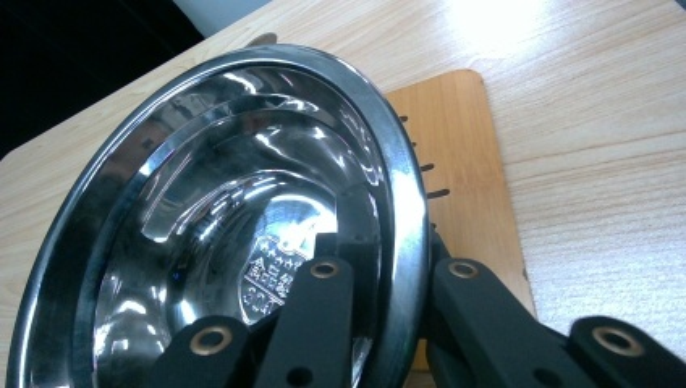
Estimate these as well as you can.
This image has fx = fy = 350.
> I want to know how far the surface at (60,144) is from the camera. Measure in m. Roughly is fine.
About 0.46 metres from the camera.
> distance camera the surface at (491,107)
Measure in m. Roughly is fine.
That's 0.16 metres.
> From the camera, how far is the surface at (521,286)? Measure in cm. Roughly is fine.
Close to 12 centimetres.
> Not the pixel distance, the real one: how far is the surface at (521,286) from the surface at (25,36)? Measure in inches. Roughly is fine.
57 inches or so.
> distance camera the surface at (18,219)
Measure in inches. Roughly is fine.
About 16 inches from the camera.
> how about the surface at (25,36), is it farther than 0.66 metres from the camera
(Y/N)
Y.
